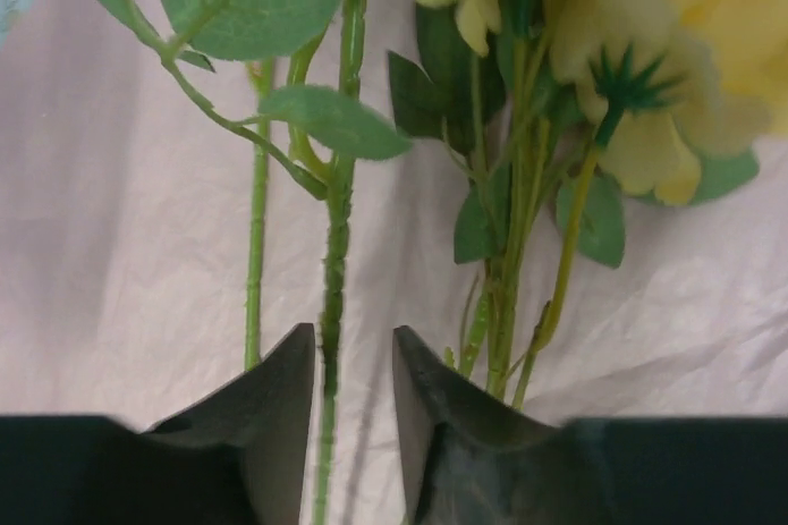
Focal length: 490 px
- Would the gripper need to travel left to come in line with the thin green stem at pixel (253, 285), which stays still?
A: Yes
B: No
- A
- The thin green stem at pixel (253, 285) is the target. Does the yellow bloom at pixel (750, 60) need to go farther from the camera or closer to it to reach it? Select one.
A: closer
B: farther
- B
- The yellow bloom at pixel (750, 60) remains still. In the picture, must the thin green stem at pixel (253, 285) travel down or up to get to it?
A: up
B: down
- A
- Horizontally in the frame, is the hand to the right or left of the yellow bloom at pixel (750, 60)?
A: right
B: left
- B
